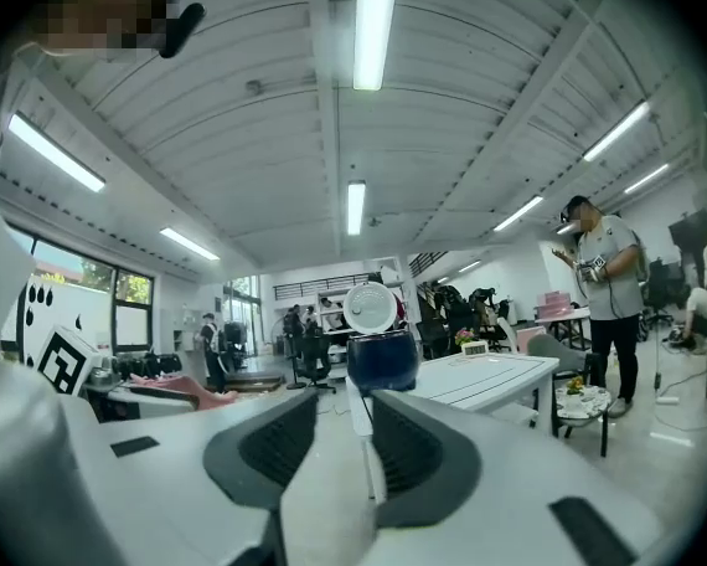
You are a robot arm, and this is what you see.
Camera distance of the surface at (x=268, y=130)? Roughly is fine. Use a full sentence. Answer: The distance between the lens and the surface at (x=268, y=130) is 5 ft.
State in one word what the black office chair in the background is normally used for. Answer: Sitting
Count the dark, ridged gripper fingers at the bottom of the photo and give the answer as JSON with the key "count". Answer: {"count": 2}
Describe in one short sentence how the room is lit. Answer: The room is brightly lit by long ceiling lights and daylight from the windows.
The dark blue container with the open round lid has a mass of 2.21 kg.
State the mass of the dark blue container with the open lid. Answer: 2.21 kg
Quick one: the surface at (x=180, y=351) or the surface at (x=213, y=277), which is farther out from the camera? Use a full sentence. Answer: Of the surface at (x=213, y=277) and the surface at (x=180, y=351), the one farther from the camera is the surface at (x=213, y=277).
Looking at this photo, what's the depth of the rice cooker at (x=381, y=358)? Roughly is fine. Use a full sentence. Answer: In camera coordinates, the rice cooker at (x=381, y=358) has a depth of 2 ft.
